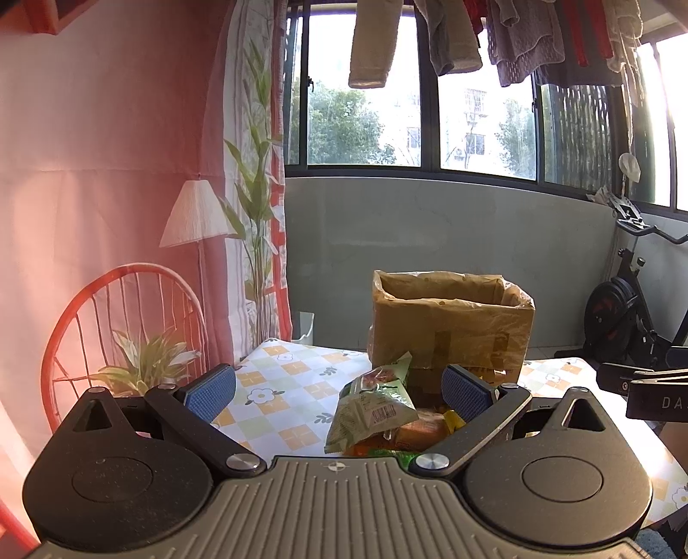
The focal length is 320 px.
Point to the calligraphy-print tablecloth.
I can't find the calligraphy-print tablecloth in this picture.
Locate the checked tablecloth with one point.
(293, 386)
Point to the cardboard box, then give the depth in inches.
(451, 327), 20.3 inches
depth of the green packet at pixel (373, 403)
Maybe 16.6 inches.
